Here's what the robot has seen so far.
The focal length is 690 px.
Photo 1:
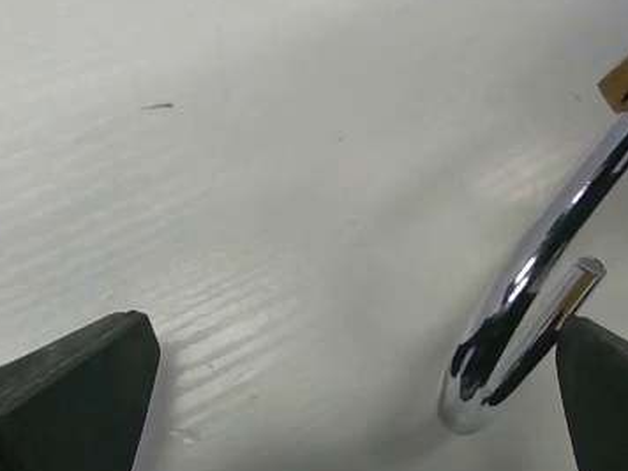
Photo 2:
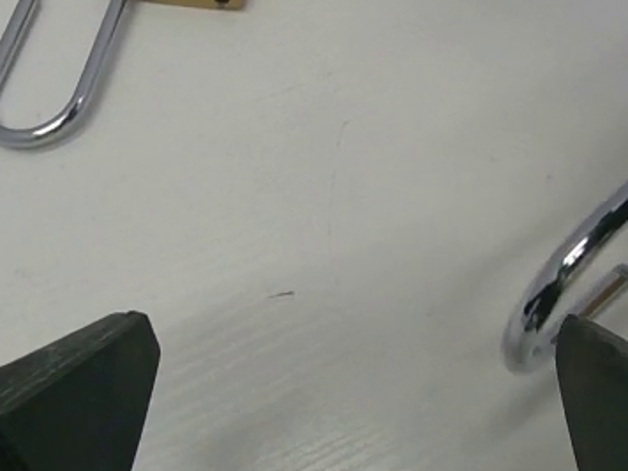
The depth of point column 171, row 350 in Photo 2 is 9 inches.
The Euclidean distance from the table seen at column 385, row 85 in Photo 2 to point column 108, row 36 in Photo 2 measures 4 inches.
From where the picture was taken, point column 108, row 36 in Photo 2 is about 11 inches away.
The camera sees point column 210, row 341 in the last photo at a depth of 9 inches.
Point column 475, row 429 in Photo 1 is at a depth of 7 inches.
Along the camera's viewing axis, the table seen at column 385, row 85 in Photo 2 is 11 inches out.
